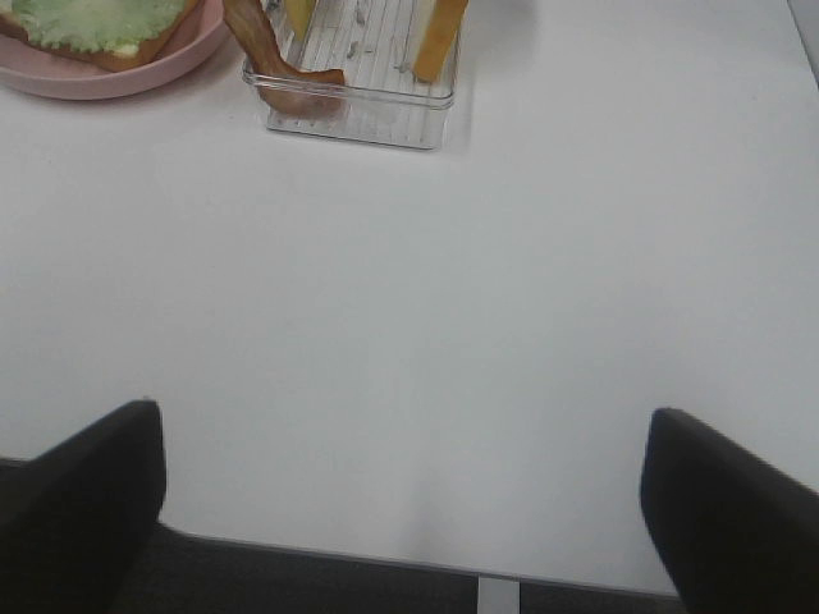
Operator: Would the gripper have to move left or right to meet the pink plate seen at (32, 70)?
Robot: left
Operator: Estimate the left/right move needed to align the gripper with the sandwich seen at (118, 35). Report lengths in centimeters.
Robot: left: 18.6
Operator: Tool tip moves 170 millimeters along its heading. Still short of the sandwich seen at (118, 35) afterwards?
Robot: Yes.
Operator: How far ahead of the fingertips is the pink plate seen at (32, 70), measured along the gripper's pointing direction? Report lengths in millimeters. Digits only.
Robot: 362
